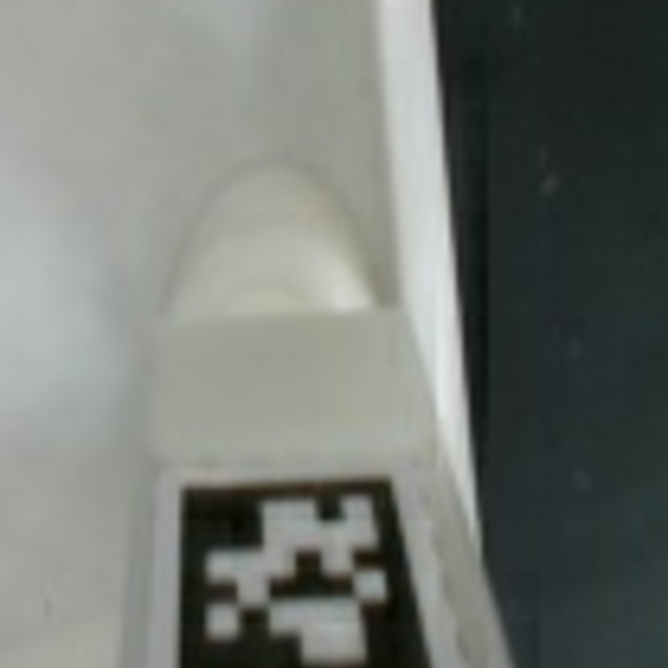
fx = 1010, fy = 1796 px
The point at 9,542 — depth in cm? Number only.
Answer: 16.0
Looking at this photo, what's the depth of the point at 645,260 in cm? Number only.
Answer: 16.1
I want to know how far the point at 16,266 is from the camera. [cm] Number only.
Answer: 15.4
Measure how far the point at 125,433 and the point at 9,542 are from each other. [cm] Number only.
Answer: 2.2
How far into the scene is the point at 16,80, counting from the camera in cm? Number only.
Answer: 14.9
